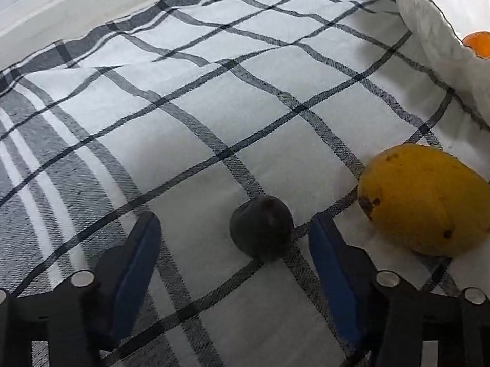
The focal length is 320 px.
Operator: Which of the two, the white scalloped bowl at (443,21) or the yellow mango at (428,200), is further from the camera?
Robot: white scalloped bowl
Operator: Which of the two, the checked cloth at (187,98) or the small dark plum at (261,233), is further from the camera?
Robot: checked cloth
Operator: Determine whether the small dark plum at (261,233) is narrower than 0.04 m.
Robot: yes
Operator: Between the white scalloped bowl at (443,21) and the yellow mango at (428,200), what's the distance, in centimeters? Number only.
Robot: 9.6
